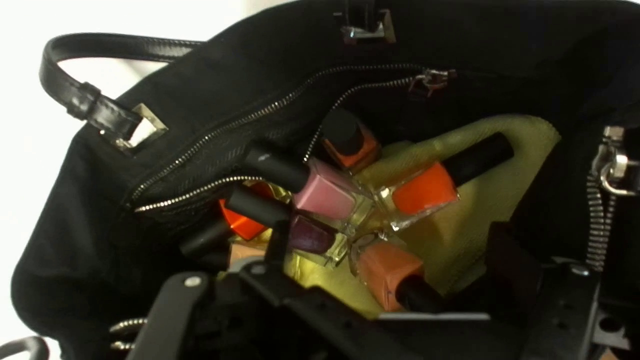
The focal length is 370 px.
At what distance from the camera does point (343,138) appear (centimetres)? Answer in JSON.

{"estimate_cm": 17.8}

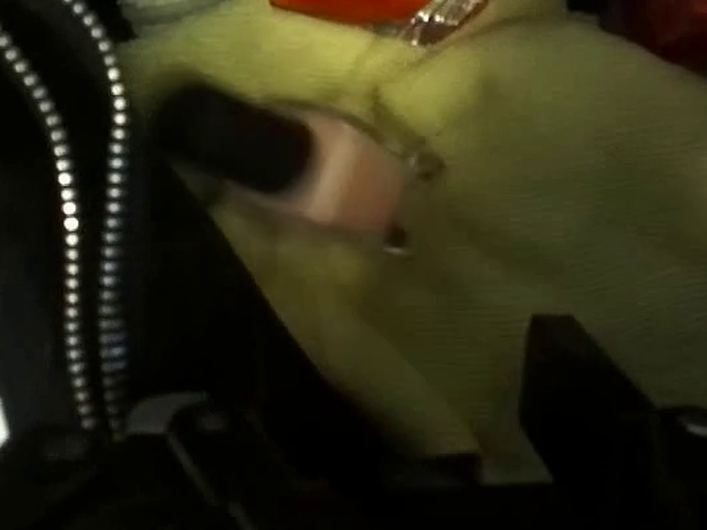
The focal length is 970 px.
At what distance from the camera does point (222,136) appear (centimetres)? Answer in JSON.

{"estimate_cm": 21.3}

